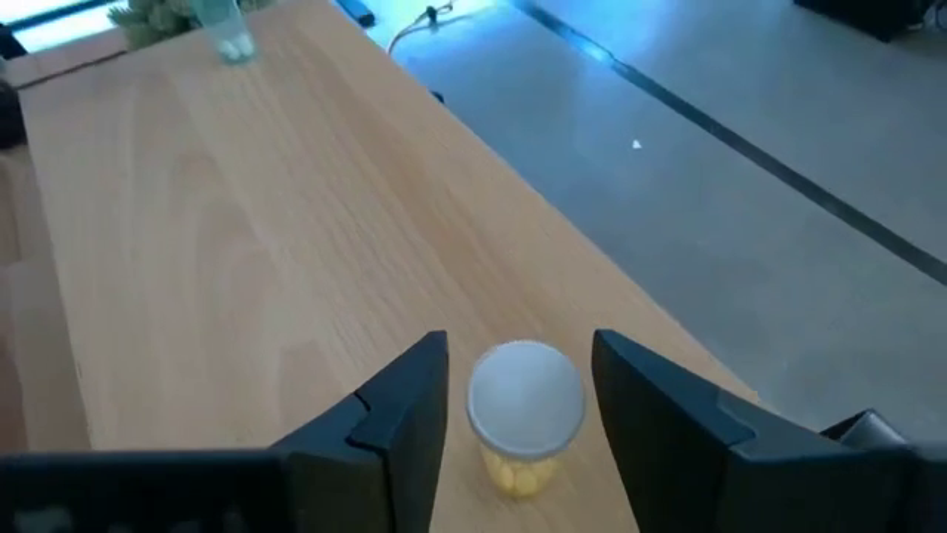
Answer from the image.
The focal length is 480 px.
Relative to the camera, the white cap at <524, 391> sits at a depth of 4 in.
